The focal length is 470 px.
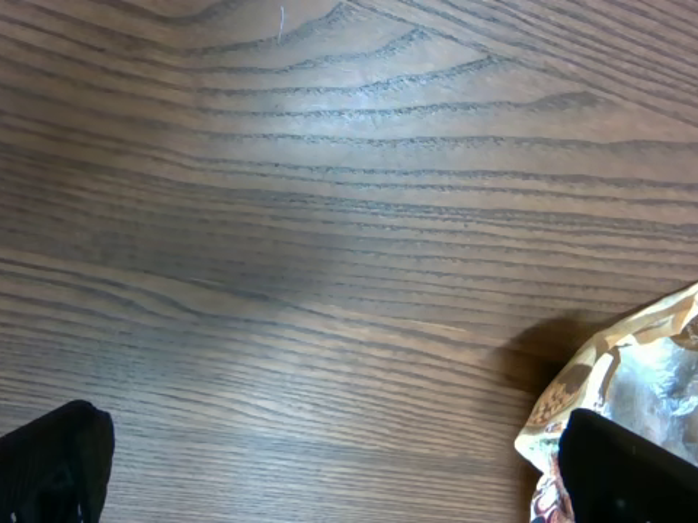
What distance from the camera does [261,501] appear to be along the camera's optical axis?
237 mm

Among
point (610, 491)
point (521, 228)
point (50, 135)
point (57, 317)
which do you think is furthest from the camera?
point (521, 228)

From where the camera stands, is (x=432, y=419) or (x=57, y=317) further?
(x=432, y=419)

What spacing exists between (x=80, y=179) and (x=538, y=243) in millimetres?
199

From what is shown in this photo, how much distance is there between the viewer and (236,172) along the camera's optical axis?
18.7 centimetres

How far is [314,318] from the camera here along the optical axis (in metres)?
0.21

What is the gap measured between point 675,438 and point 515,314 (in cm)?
10.0

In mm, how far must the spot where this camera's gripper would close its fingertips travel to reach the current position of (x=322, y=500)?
175

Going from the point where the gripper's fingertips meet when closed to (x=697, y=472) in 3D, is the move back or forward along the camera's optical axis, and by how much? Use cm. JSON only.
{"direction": "back", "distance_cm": 2.6}

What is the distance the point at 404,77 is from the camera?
189 millimetres

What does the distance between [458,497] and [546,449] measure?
6.7cm

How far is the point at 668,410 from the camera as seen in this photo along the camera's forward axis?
0.763ft

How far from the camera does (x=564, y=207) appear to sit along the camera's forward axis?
8.72 inches

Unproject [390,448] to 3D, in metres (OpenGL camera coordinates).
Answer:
(0.021, -0.096, -0.243)

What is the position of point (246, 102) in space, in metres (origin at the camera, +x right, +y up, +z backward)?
(-0.039, 0.061, -0.180)

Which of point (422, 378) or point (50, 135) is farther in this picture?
point (422, 378)

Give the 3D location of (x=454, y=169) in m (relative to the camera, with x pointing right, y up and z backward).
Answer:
(0.045, 0.040, -0.205)

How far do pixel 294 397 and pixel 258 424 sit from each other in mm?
22

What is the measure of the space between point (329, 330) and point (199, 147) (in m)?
0.10

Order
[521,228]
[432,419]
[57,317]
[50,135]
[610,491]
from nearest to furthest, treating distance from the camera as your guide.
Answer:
[610,491], [50,135], [57,317], [521,228], [432,419]

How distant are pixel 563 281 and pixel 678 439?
9.8 cm

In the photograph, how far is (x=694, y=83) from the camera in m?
0.22

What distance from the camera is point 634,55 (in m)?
0.21

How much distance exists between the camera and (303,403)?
0.23 metres

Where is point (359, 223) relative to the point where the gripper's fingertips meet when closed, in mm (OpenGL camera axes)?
(9, 50, -109)

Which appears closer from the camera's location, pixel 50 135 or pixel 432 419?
pixel 50 135

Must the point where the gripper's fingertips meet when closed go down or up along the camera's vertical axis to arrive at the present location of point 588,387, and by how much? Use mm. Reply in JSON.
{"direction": "down", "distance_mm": 23}
